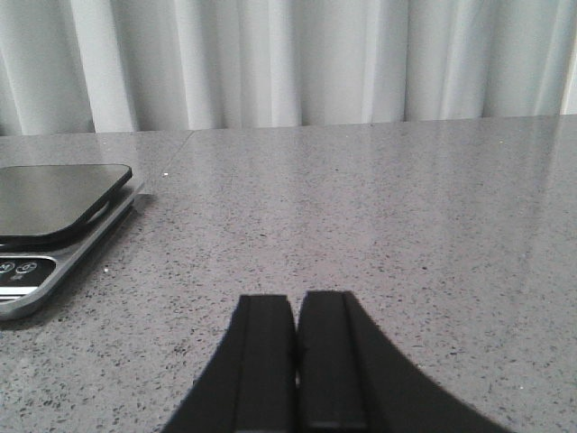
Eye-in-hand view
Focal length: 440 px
What's the distance to the point at column 526, row 286 from the camera position? Answer: 28.5 cm
So is the point at column 42, row 232 further from the camera than 16 cm, would you say? (yes/no) Answer: yes
Could you estimate how far the point at column 401, row 86 is from the camera? Answer: 69.1 cm
So how far away from us is the point at column 517, row 381 in this picture? Answer: 21.6 cm
Of the two, the point at column 61, row 328 and the point at column 238, row 48, which one is farther back? Answer: the point at column 238, row 48
Looking at this photo, what's the depth of the point at column 120, row 125? Answer: 69.3 cm
